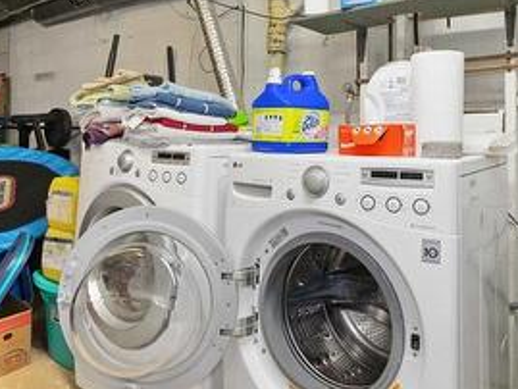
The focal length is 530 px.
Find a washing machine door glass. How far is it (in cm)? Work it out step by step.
Position in the image: (151, 299)
Opposite edges: (137, 208), (162, 386)
Apparent size = sqrt((162 - 137)^2 + (386 - 208)^2) = 180 px
Actual size ≈ 51.5 cm
Depth = focal length * actual size / apparent size = 530 * 51.5 / 180 = 151.6 cm
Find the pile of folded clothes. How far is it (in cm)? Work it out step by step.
Position in the image: (153, 112)
Opposite edges: (70, 103), (245, 120)
Apparent size = sqrt((245 - 70)^2 + (120 - 103)^2) = 176 px
Actual size ≈ 64.6 cm
Depth = focal length * actual size / apparent size = 530 * 64.6 / 176 = 194.5 cm
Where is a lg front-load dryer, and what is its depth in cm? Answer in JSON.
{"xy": [151, 287], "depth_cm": 159.7}
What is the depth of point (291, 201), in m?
1.430
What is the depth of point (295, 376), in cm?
147.7
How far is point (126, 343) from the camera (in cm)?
153.0
